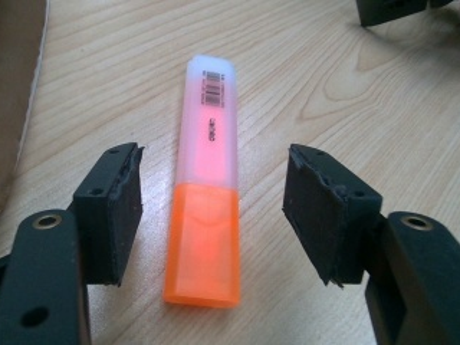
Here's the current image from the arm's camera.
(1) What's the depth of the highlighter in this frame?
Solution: around 0.10m
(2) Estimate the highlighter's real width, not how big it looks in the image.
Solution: around 0.02m
